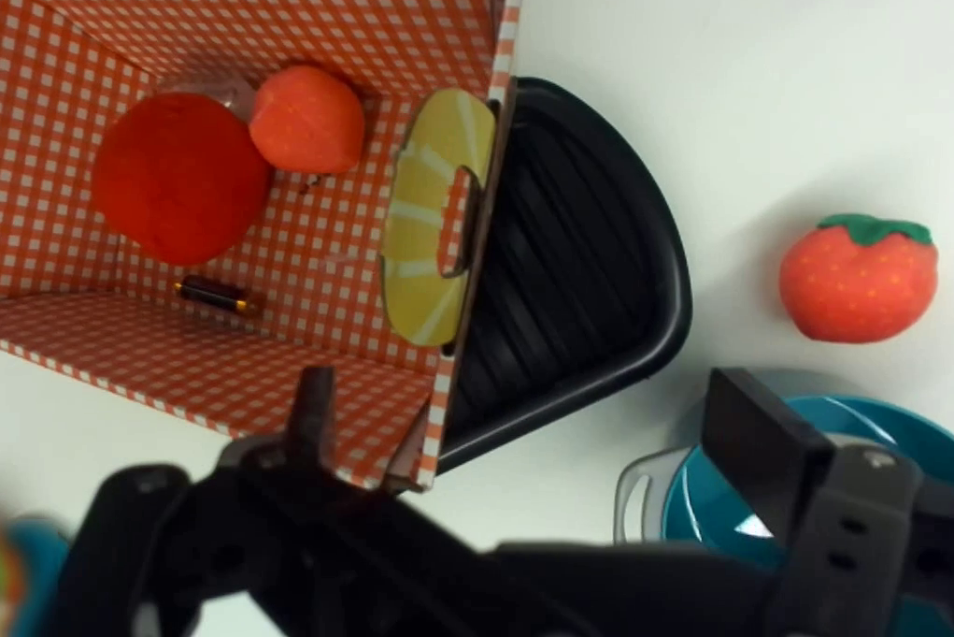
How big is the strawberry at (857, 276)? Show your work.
Physical span ≈ 5.2 cm
Endpoints: (855, 343), (860, 215)
Span in the image = √((860 − 855)² + (343 − 215)²) = 128 px
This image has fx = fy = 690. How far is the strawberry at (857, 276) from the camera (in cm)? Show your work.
Distance = focal length × physical span / span in the image = 690 × 5.2 / 128 = 28.0 cm
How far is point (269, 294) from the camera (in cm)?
36.7
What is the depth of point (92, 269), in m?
0.397
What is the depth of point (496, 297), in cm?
36.0
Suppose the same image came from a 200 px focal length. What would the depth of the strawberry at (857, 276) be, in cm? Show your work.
Distance = focal length × physical span / span in the image = 200 × 5.2 / 128 = 8.1 cm
